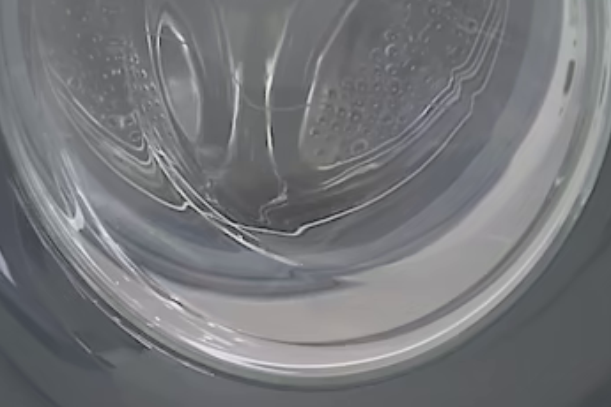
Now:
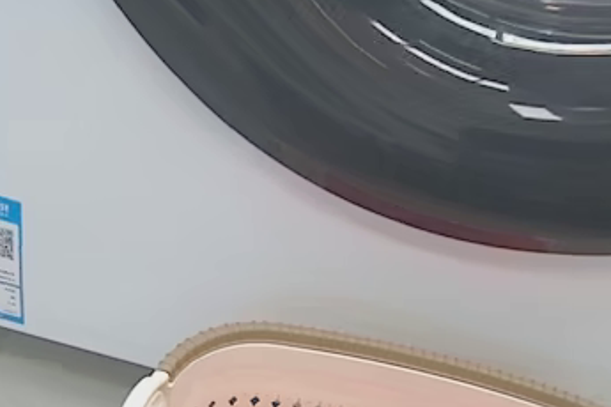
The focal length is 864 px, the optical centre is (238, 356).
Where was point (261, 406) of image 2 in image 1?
out of view
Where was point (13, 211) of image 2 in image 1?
out of view
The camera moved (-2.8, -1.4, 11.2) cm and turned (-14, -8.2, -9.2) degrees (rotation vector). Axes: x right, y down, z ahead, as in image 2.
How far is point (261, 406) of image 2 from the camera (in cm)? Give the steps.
In image 1: out of view, so can't triangulate
Depth by eye ≈ 46.5 cm
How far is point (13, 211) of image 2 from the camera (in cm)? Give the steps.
In image 1: out of view, so can't triangulate
Depth by eye ≈ 49.9 cm
